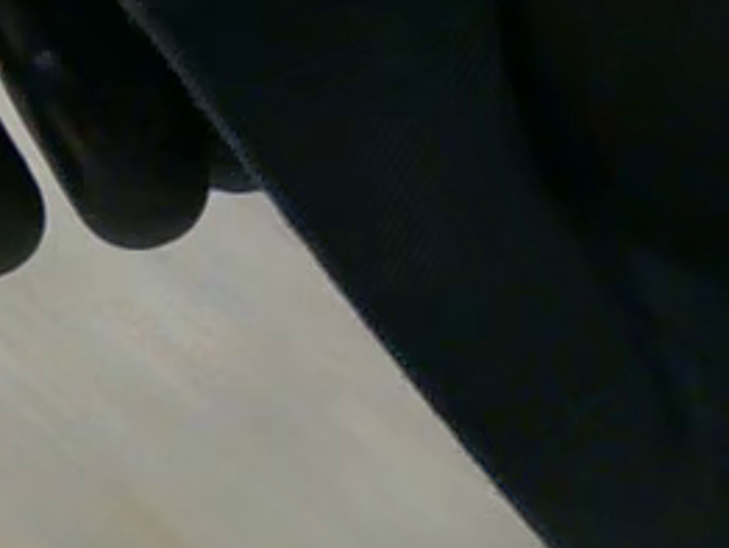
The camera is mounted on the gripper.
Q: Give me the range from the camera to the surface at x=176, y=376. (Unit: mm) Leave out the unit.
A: 554
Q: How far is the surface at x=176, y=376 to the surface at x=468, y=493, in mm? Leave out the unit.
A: 161
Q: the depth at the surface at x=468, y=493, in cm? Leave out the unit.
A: 56.9
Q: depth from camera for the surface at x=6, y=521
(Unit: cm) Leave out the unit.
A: 52.5
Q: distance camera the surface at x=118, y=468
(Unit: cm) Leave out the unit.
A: 54.0
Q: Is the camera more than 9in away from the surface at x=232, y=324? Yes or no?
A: yes
